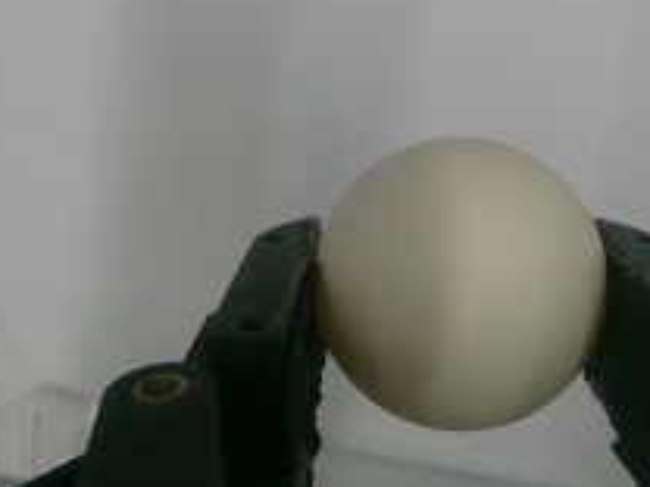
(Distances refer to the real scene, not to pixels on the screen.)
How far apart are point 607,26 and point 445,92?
0.208ft

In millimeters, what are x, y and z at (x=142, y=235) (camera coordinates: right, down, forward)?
(-76, -3, 297)

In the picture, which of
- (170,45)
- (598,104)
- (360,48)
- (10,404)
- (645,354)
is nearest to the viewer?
(645,354)

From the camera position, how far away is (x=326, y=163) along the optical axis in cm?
27.1

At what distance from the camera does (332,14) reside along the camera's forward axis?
0.263 m

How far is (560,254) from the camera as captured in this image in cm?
7.5

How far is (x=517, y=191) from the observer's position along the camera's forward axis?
77mm

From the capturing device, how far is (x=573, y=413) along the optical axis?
25.7 cm

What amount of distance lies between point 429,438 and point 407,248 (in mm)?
215

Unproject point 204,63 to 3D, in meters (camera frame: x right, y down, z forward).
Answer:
(-0.048, -0.073, 0.280)

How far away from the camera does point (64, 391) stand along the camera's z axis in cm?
31.7

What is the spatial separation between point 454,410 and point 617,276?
0.025 m

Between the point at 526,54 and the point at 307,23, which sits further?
the point at 307,23

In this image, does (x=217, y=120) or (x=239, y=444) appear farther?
(x=217, y=120)

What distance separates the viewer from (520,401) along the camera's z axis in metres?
0.078

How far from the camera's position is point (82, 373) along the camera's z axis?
0.313m

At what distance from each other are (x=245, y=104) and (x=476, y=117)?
93 mm

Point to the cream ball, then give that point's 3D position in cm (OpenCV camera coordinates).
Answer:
(460, 282), at (1.5, 0.4, 7.2)
